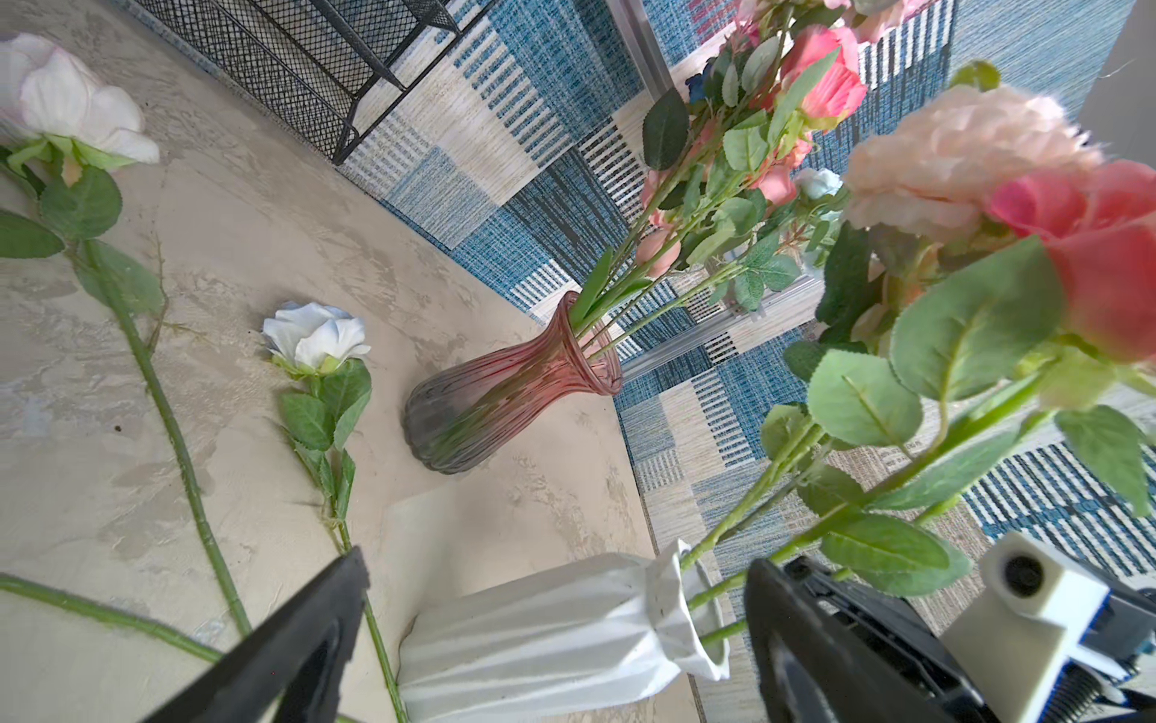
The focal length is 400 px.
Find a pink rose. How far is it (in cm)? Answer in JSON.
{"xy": [837, 96], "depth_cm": 30.7}
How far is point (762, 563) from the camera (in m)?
0.092
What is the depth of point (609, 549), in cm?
67.1
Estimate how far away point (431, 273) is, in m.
0.586
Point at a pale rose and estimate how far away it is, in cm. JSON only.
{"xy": [921, 176], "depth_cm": 14.5}
